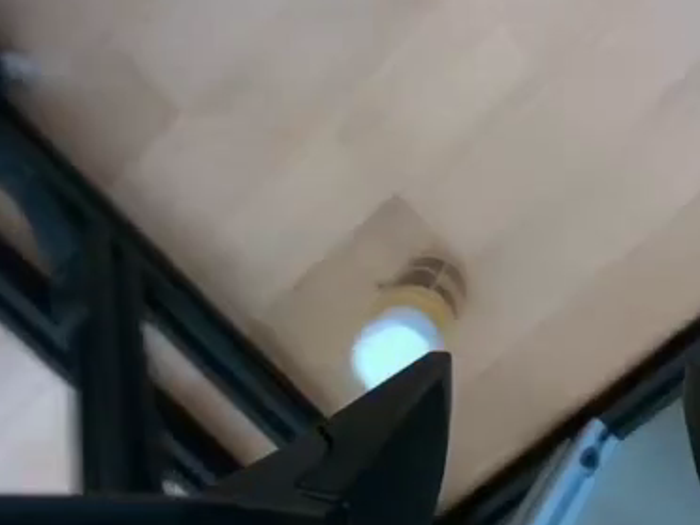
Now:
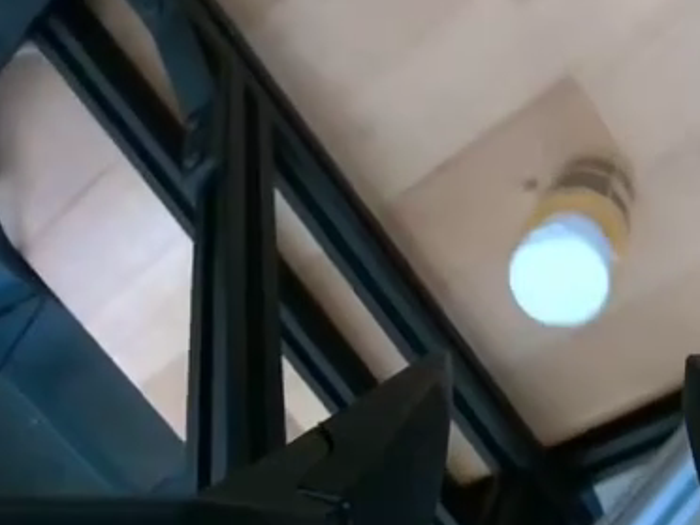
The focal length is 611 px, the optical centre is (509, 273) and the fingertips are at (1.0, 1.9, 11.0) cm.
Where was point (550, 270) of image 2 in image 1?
[384, 357]
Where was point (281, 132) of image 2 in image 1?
[149, 272]
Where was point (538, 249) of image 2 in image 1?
[371, 341]
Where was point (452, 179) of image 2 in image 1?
[310, 291]
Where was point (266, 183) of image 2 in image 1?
[137, 320]
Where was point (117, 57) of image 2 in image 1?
out of view
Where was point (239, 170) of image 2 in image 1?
[110, 311]
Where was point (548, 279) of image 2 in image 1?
[384, 366]
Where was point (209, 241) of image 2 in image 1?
[86, 380]
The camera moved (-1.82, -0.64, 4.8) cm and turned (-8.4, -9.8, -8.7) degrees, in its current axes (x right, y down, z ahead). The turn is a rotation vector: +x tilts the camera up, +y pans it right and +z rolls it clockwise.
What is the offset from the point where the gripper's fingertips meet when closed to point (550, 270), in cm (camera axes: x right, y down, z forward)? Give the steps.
In image 1: (384, 357)
Lens distortion: small
With the camera's turn undone = (384, 357) rotated by (8.4, 9.8, 8.7) degrees = (486, 255)
Disparity in x = 486 - 550 = -64 px
Pixels from centre = 486 - 509 = -23 px
Depth = (focal length · move right - pixels from centre · move ahead) / disparity = (611 · (-1.82) - (-23) · 4.8) / (-64) = (-1112.02 - (-110.4)) / (-64) = -1001.62 / (-64) = 15.7 cm
Right of the camera = (x - centre x) · depth / focal length = (550 - 509) · 15.7 / 611 = 1.1 cm
Down from the camera = (y - centre y) · depth / focal length = (270 - 273) · 15.7 / 611 = -0.1 cm
Offset = (right, down, depth) - fingertips = (1.1, -0.1, 15.7) - (1.0, 1.9, 11.0) = (0.1, -2.0, 4.7) cm
Between the fingers? no
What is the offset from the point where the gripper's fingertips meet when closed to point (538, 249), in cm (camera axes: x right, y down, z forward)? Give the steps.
In image 1: (371, 341)
Lens distortion: small
With the camera's turn undone = (371, 341) rotated by (8.4, 9.8, 8.7) degrees = (476, 237)
Disparity in x = 476 - 538 = -62 px
Pixels from centre = 476 - 509 = -33 px
Depth = (focal length · move right - pixels from centre · move ahead) / disparity = (611 · (-1.82) - (-33) · 4.8) / (-62) = (-1112.02 - (-158.4)) / (-62) = -953.62 / (-62) = 15.4 cm
Right of the camera = (x - centre x) · depth / focal length = (538 - 509) · 15.4 / 611 = 0.7 cm
Down from the camera = (y - centre y) · depth / focal length = (249 - 273) · 15.4 / 611 = -0.6 cm
Offset = (right, down, depth) - fingertips = (0.7, -0.6, 15.4) - (1.0, 1.9, 11.0) = (-0.3, -2.5, 4.4) cm
Between the fingers? no
